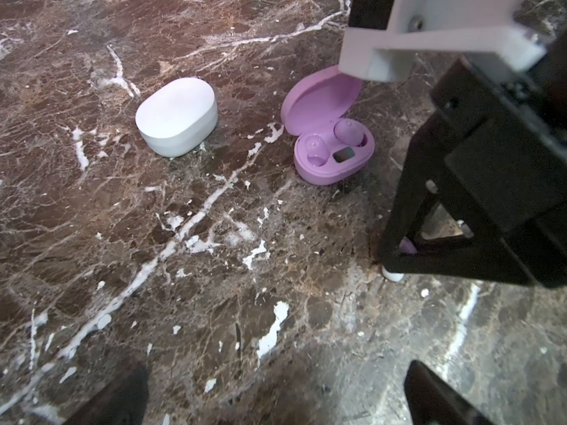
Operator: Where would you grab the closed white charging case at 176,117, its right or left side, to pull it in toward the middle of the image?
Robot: Right.
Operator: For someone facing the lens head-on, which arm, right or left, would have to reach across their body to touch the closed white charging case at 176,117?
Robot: Left.
